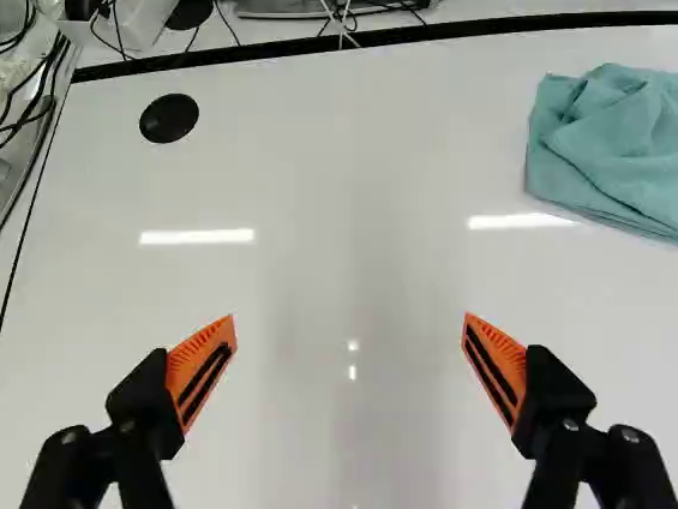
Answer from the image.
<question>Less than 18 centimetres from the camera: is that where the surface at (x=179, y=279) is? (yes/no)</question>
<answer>no</answer>
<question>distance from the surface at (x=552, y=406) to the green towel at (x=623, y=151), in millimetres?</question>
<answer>370</answer>
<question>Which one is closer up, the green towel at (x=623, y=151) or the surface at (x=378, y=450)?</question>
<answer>surface at (x=378, y=450)</answer>
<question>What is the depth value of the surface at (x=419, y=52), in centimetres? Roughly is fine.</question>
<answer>43</answer>
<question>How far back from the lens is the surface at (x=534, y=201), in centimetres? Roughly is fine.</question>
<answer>34</answer>
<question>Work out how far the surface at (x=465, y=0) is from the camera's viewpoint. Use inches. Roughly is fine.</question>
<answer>18</answer>
